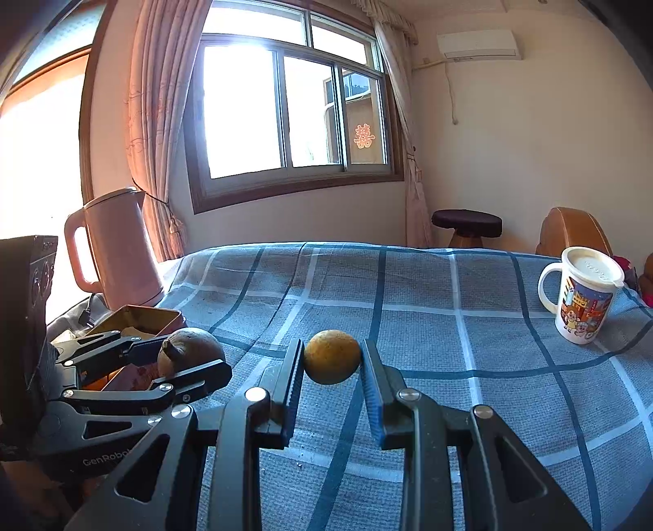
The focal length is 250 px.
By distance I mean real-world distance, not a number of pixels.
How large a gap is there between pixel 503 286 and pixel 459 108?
92.82 inches

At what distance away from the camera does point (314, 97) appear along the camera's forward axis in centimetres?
142.4

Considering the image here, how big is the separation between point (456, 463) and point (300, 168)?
160.8 cm

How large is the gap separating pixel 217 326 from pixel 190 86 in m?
1.248

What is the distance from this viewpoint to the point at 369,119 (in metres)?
1.870

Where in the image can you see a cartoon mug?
(582,294)

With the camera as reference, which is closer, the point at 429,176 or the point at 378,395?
the point at 378,395

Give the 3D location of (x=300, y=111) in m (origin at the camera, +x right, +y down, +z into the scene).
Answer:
(-0.193, -1.134, 1.388)

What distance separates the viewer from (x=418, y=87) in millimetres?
1847

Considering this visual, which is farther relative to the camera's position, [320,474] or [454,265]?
[454,265]

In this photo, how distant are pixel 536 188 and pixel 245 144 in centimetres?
227.5

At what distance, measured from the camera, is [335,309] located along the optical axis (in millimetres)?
324

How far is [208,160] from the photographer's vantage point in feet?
3.455

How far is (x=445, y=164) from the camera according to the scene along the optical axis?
6.731 feet

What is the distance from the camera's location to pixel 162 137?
740 millimetres

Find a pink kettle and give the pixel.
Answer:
[117,249]

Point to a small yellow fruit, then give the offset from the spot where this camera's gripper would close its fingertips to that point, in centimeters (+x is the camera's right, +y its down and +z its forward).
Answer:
[332, 356], offset (0.0, -0.5, -2.5)

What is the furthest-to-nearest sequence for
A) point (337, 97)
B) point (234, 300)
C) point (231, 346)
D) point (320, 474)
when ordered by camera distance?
point (337, 97), point (234, 300), point (231, 346), point (320, 474)

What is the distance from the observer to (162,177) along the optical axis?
809 mm

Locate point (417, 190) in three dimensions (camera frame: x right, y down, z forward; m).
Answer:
(0.820, -0.849, 2.124)
